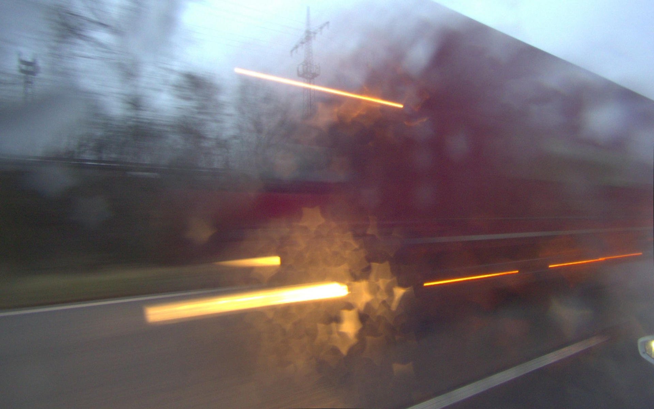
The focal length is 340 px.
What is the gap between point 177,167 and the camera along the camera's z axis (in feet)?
34.2

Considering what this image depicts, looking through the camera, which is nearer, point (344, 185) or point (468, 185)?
point (344, 185)

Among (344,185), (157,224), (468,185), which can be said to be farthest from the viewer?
(157,224)

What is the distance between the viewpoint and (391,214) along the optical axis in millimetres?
3646

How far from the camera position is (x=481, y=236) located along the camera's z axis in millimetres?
4196

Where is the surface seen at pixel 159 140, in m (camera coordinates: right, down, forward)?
(-5.62, -2.10, 11.08)

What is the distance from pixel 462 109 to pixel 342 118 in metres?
1.69

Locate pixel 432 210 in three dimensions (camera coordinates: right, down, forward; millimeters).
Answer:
(1186, 35, 3860)

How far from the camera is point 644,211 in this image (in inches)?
269

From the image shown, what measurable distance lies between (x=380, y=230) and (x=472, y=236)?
144cm

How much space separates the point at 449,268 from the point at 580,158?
3.13m

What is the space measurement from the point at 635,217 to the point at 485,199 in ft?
14.7

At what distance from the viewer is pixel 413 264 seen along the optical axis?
372cm

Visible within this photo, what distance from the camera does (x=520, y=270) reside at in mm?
4544

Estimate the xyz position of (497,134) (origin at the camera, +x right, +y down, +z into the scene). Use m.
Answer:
(2.02, -0.84, 4.05)

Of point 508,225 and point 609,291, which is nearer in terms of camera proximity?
point 508,225

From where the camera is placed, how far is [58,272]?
306 inches

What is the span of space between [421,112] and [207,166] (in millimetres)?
9050

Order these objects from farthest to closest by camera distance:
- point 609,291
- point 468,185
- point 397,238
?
point 609,291
point 468,185
point 397,238

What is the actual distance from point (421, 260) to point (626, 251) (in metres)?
5.45

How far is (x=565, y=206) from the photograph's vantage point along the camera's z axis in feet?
16.6

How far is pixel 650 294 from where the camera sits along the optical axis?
5962 mm

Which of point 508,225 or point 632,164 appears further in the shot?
point 632,164
